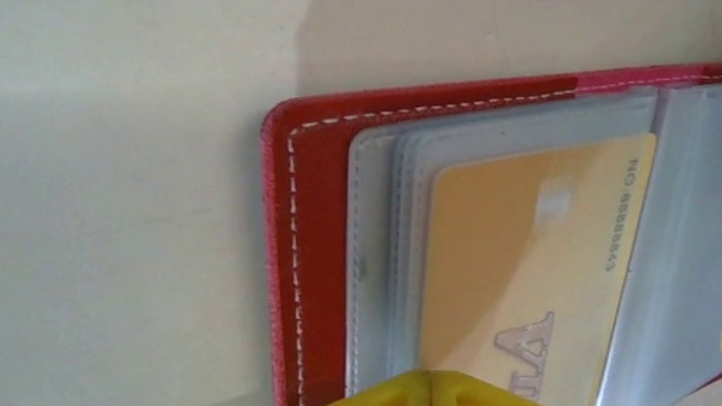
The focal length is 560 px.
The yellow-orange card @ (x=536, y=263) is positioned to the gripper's right.
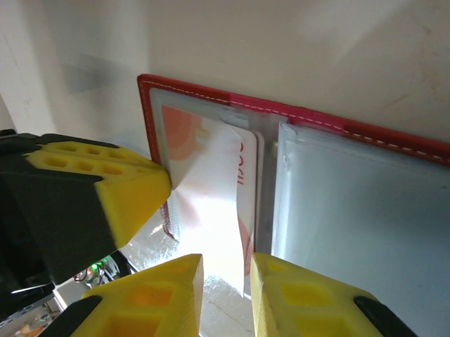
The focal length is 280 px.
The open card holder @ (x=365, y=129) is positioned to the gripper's right.
